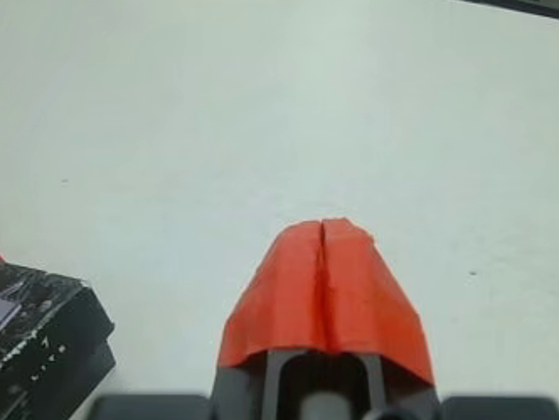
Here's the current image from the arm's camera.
Distance between the point at (554,290) and the point at (17,31) please
[centimeters] Answer in JSON.

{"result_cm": 45.4}

Is the point at (174,103) out past 22 cm from the camera? Answer in JSON.

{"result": true}

Is the point at (122,380) nearer to the point the photo was taken from than the point at (216,16)? Answer in JSON.

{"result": true}

Straight-line distance, the point at (174,103) to the point at (122,380)? [centimeters] Answer in JSON.

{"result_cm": 22.0}

